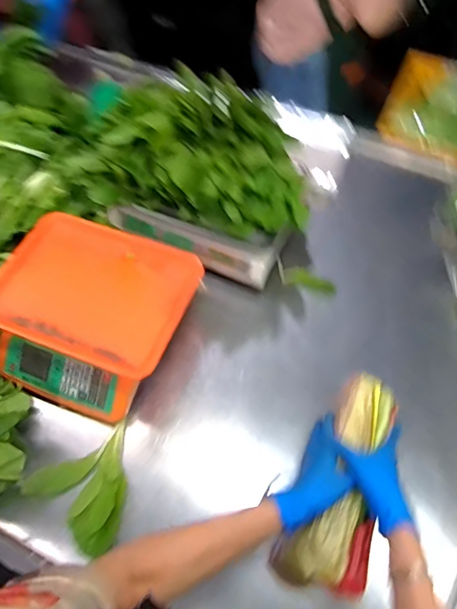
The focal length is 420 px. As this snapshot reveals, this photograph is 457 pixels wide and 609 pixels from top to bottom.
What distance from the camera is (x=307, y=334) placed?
2.575 ft

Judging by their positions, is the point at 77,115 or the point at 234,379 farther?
the point at 77,115

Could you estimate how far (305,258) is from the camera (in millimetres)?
858

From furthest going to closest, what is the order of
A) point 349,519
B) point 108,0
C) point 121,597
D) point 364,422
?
point 108,0, point 364,422, point 349,519, point 121,597

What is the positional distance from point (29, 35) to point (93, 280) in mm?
591

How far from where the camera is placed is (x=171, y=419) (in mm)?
709

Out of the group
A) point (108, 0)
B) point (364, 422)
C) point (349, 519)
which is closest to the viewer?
point (349, 519)

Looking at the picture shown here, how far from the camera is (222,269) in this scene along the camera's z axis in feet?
2.65

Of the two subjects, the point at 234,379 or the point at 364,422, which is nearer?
the point at 364,422

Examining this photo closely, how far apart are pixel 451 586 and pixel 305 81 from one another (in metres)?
1.22

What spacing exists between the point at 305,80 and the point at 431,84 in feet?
1.27

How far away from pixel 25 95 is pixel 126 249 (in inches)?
16.46

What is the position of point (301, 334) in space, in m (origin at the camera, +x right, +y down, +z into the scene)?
(0.134, 0.055, 0.784)

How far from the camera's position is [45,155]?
32.85 inches

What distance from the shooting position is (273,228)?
30.15 inches

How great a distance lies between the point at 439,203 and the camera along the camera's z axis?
0.97 meters

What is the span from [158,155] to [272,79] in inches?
29.72

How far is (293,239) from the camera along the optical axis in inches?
33.34

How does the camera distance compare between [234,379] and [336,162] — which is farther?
[336,162]

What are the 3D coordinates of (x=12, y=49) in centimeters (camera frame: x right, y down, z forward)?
(-44.8, -52.8, 87.8)

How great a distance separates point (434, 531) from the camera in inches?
24.75

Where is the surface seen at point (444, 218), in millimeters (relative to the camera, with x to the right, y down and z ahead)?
(489, -194, 961)

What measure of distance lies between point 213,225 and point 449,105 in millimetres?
900
